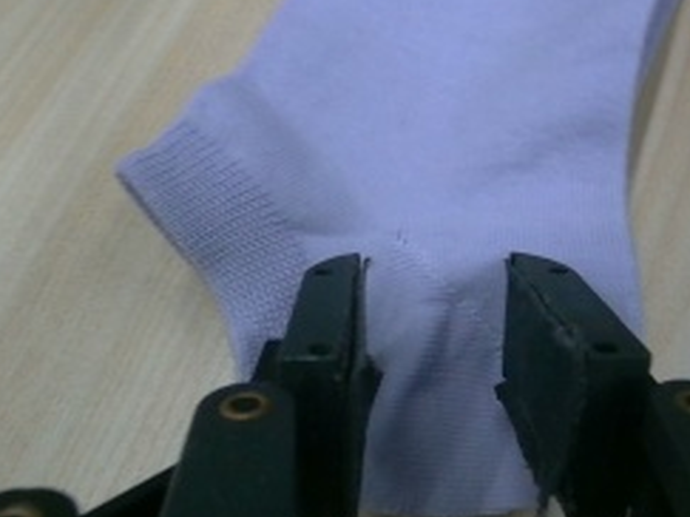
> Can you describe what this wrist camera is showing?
A pale purple sock with a ribbed cuff lies on a light surface with a wood-grain look. The two black fingers of a gripper reach in from the bottom of the view, one on each side of the sock's lower part.
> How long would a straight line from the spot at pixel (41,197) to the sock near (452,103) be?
0.093 m
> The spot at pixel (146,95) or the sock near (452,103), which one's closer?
the sock near (452,103)
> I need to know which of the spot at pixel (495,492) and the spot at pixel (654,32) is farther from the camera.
the spot at pixel (654,32)
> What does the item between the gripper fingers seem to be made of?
It seems to be made of soft knitted fabric.
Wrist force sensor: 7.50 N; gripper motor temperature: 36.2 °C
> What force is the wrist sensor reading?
7.50 N
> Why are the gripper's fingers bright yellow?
The gripper's fingers are not yellow; they are black.
